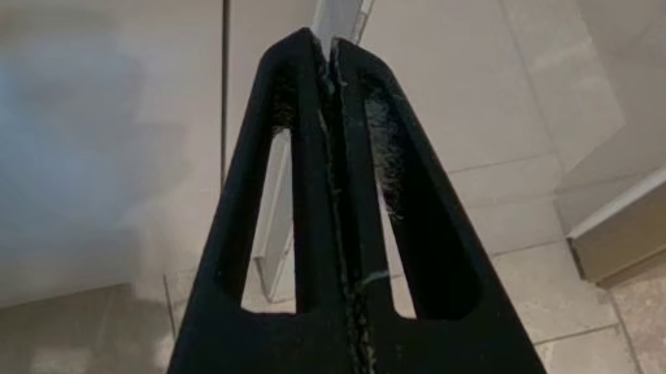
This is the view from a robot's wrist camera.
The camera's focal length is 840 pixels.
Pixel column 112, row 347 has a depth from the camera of 1.019 meters.
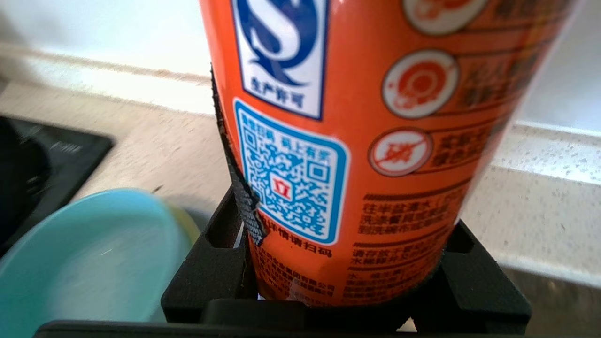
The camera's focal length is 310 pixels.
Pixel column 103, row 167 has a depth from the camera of 0.297 meters.
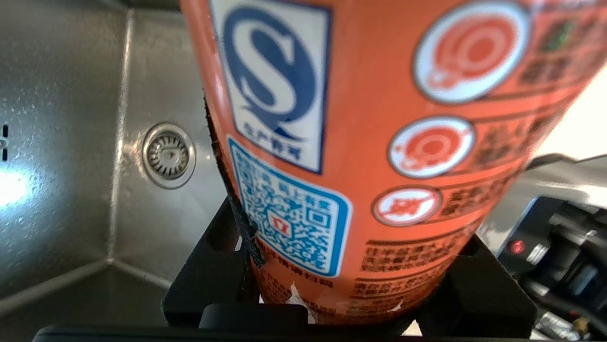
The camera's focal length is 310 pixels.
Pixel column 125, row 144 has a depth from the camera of 0.564 meters.
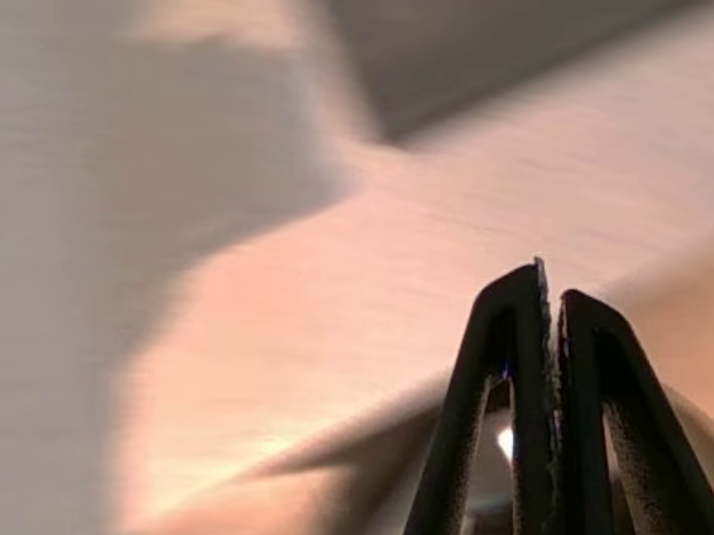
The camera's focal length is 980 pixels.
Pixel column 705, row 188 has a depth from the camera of 0.442 meters.
